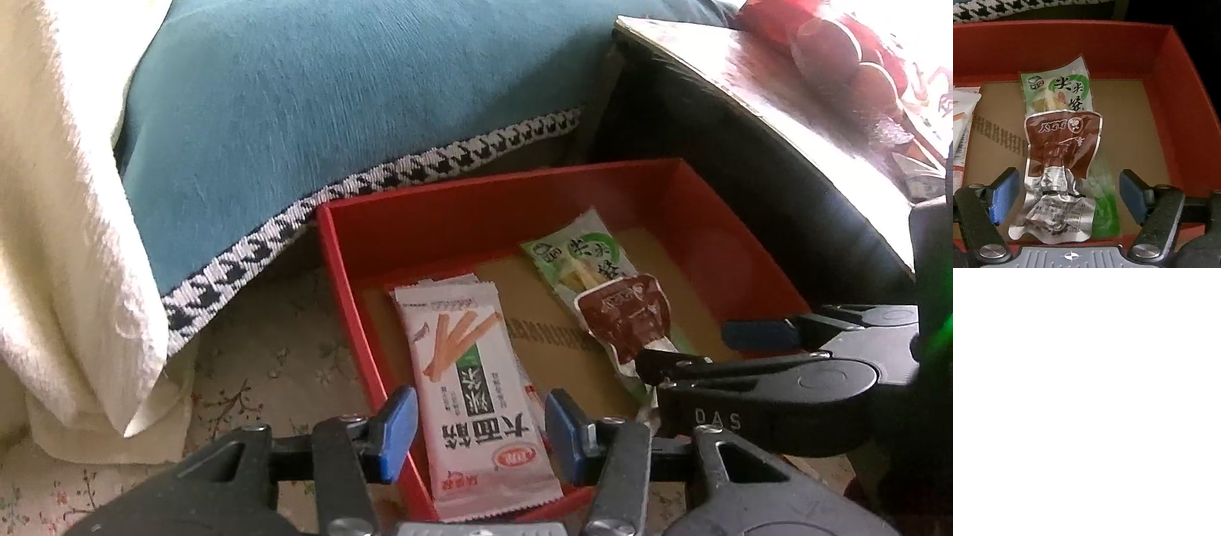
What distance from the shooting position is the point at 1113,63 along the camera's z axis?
0.26 m

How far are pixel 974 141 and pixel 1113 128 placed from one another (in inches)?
5.11

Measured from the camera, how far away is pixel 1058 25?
21.1 cm

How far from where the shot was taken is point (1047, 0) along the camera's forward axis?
24.3cm

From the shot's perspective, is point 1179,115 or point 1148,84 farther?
point 1148,84

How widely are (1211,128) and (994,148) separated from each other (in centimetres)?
18.1

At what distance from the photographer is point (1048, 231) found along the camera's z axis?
162 millimetres

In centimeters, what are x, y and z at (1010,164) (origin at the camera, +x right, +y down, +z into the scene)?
(-6.4, 2.6, 21.4)

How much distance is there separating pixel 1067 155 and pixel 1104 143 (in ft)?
0.17

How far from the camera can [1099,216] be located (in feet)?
0.63

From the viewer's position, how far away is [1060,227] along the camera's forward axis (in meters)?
0.16

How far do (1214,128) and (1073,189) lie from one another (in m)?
0.11

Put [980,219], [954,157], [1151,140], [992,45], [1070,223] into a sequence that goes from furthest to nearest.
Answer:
[1151,140], [992,45], [954,157], [1070,223], [980,219]

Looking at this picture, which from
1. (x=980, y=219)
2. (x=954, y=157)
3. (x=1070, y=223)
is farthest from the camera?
(x=954, y=157)

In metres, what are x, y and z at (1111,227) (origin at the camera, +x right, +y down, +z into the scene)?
(0.020, 0.073, 0.193)

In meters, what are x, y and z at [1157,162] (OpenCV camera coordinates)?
(0.066, 0.027, 0.236)

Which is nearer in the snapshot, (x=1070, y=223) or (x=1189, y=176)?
(x=1070, y=223)

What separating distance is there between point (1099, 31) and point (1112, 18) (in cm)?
10.9

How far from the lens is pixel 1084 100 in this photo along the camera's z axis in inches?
9.08

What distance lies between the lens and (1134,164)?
0.759 feet

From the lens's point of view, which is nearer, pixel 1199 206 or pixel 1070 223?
pixel 1199 206

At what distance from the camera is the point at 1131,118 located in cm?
25.3

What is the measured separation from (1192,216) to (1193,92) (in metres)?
0.14
